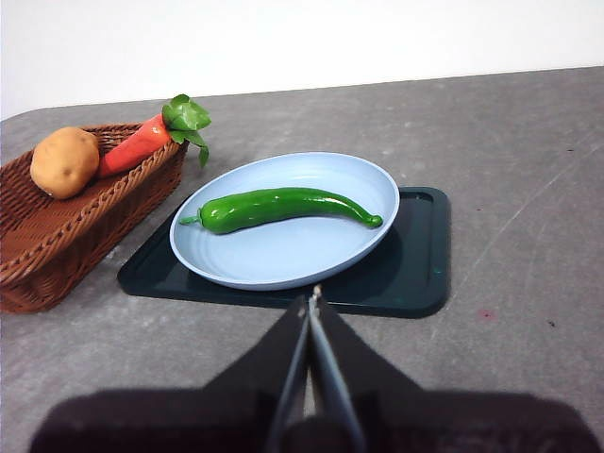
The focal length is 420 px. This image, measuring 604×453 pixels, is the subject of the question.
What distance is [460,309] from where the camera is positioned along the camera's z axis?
283 millimetres

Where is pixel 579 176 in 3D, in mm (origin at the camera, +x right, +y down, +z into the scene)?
(247, -45, 390)

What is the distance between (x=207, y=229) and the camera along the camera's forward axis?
15.40 inches

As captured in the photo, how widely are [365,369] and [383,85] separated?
67.7 centimetres

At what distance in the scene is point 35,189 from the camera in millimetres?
477

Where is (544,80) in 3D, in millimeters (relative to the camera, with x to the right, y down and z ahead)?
(331, -204, 603)

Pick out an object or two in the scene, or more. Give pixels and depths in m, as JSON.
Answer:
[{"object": "potato", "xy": [65, 160], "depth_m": 0.453}, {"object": "pepper", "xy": [278, 207], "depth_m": 0.380}, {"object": "basket", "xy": [66, 237], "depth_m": 0.319}, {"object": "tray", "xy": [415, 274], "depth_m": 0.312}]

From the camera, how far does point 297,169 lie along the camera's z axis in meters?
0.439

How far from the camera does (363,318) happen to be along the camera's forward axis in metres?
0.290

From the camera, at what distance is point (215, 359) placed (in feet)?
0.917

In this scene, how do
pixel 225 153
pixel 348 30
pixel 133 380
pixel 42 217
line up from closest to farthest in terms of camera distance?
1. pixel 133 380
2. pixel 42 217
3. pixel 225 153
4. pixel 348 30

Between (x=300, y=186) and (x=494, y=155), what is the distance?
0.207m

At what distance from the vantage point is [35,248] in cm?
30.3

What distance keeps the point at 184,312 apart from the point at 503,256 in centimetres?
24.3

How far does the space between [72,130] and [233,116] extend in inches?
10.39

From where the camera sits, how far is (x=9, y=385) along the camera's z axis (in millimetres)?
286

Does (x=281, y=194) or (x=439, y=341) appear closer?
(x=439, y=341)

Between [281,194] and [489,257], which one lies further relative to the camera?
[281,194]
